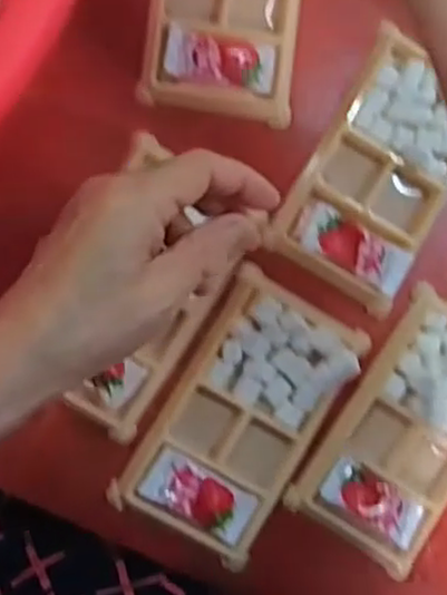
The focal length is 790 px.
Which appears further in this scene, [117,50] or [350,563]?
[350,563]

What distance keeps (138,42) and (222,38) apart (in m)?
0.043

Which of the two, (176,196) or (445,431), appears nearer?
(176,196)

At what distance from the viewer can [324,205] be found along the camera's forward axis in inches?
16.16

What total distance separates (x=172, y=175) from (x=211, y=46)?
0.424 ft

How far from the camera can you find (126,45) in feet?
1.319

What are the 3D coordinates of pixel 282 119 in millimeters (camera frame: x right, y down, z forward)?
(31, -94, 412)

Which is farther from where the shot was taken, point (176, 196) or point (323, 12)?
point (323, 12)

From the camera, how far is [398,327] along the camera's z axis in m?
0.420

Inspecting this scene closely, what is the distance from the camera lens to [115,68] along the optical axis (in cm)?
40.2

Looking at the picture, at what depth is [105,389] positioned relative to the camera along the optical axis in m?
0.392

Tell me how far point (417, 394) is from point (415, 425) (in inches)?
0.75

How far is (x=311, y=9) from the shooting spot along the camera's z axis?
41.0cm

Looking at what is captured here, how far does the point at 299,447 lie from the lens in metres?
0.416

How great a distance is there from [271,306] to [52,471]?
0.453ft

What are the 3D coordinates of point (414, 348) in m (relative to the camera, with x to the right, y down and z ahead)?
(0.101, 0.027, 0.419)

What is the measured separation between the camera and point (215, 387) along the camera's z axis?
0.405 metres

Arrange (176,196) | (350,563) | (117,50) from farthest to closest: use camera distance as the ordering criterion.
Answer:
(350,563) > (117,50) > (176,196)

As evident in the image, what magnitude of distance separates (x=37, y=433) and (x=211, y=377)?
9.1 cm

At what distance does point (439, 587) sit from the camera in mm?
438

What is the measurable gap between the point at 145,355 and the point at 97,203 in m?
0.131

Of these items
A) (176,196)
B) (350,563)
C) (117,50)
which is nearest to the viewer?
(176,196)

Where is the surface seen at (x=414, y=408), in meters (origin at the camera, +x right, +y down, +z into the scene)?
(0.102, 0.059, 0.423)
